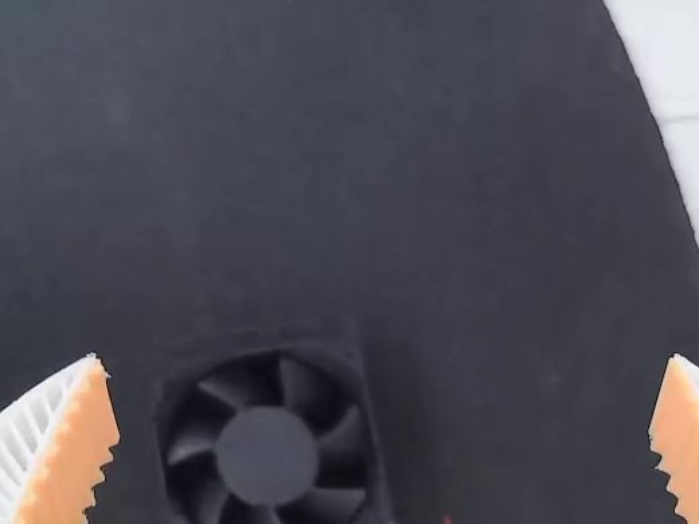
**Which is farther from the spot the photo was taken from, the surface at (481, 501) or the surface at (590, 77)? Reply in plain English.**
The surface at (590, 77), by depth.

**At what distance from the camera does the surface at (487, 128) appear? In inches, please. Round it. Reply in plain English.**
Maybe 15 inches.

**Could you estimate how far the surface at (475, 337) is from the camera? In inches, please. Round it. Reply in plain English.**
Depth: 13 inches.

**What distance is the surface at (690, 194) from the camera at? In inches, please. Round it. Reply in plain English.**
About 14 inches from the camera.

**Depth estimate for the surface at (647, 114), please. In inches, please. Round it. Reply in plain English.**
15 inches, roughly.

**For this image, is the surface at (600, 121) less than 30 inches away from the camera?**
yep

